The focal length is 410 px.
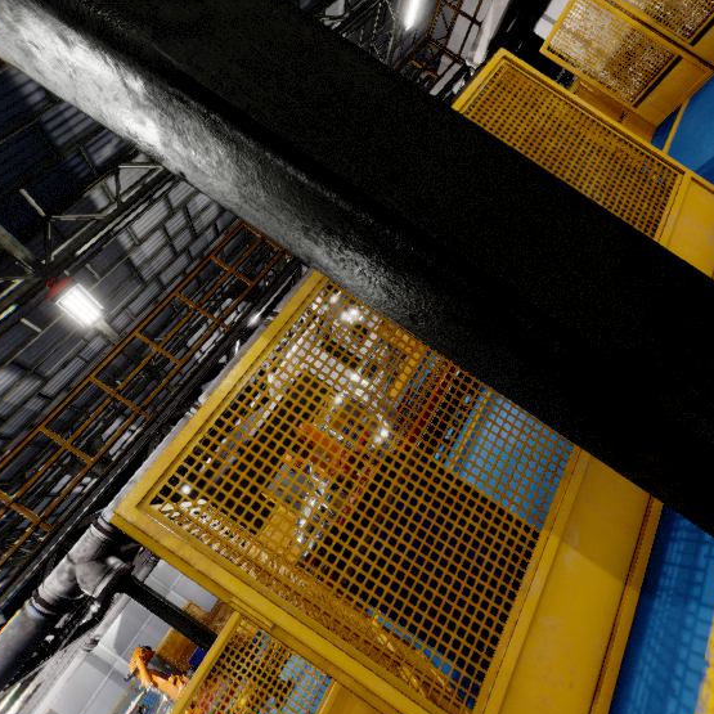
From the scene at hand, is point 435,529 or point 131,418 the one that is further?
point 131,418

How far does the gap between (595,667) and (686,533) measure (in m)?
0.76

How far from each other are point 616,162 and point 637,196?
33 cm

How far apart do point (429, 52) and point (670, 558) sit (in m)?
28.2

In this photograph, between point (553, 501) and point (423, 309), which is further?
point (553, 501)

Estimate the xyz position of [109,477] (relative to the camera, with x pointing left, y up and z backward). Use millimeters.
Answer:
(3854, -1872, -6738)

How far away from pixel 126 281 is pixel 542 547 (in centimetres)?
1356

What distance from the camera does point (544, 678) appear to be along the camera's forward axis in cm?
185

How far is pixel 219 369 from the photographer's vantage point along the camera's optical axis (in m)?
8.66

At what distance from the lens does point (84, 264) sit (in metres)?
10.7

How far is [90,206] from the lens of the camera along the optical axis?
32.1 ft

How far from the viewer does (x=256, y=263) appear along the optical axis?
57.9ft

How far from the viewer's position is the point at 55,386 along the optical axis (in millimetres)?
12967

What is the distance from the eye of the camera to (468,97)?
2.85 metres

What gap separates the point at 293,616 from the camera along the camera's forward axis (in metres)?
1.76

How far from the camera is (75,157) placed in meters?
8.66

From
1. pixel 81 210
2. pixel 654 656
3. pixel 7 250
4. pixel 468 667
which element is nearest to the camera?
pixel 654 656

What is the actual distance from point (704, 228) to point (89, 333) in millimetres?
14482

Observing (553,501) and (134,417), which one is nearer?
(553,501)

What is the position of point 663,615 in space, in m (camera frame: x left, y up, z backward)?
(-1.38, -1.15, -1.84)

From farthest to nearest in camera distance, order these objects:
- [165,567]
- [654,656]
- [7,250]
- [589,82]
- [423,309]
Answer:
[165,567] → [7,250] → [589,82] → [654,656] → [423,309]

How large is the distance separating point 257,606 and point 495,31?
13.3 meters

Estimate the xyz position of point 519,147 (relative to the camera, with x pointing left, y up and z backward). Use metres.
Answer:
(-1.25, 1.62, -3.03)
